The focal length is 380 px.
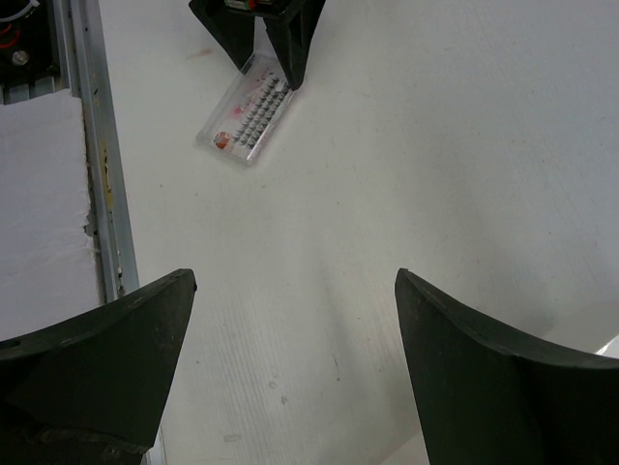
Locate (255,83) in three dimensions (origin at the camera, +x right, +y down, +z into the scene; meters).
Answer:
(-0.056, -0.159, 0.389)

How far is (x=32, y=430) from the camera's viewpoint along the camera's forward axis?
0.217 ft

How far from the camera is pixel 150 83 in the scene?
400mm

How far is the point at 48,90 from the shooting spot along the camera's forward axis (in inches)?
16.34

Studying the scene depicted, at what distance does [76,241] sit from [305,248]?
0.721ft

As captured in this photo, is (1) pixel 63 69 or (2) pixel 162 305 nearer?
(2) pixel 162 305

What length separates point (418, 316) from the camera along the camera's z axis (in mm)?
121

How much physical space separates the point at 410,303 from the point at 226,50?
0.333 metres

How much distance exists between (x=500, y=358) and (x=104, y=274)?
36.5 cm

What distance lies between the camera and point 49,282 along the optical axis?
0.352m

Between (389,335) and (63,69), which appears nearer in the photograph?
(389,335)

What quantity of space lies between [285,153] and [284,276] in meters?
0.119

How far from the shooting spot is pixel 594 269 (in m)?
0.316

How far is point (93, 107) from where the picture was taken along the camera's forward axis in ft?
1.338

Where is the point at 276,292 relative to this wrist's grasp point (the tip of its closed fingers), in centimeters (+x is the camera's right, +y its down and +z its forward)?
(-2.3, 3.1, 18.5)

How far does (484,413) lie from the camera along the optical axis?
0.076m

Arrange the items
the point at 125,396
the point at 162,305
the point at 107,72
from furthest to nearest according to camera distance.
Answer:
the point at 107,72 > the point at 162,305 > the point at 125,396

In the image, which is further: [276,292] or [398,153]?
[398,153]

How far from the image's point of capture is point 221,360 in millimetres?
323

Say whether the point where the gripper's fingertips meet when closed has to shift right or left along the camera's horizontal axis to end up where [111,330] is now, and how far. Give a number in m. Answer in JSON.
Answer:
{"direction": "left", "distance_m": 0.041}

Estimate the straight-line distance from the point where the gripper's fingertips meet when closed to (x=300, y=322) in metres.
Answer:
0.185

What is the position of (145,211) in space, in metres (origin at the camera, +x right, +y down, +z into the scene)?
(-0.159, -0.026, 0.364)

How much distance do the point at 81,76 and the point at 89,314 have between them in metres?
0.429

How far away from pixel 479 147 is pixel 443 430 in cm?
31.1

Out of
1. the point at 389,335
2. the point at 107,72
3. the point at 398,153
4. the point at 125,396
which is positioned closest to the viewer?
the point at 125,396

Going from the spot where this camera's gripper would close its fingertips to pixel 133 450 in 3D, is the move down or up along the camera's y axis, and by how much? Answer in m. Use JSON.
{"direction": "down", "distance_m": 0.041}

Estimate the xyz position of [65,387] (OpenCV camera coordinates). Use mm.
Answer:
(-48, 29, 73)
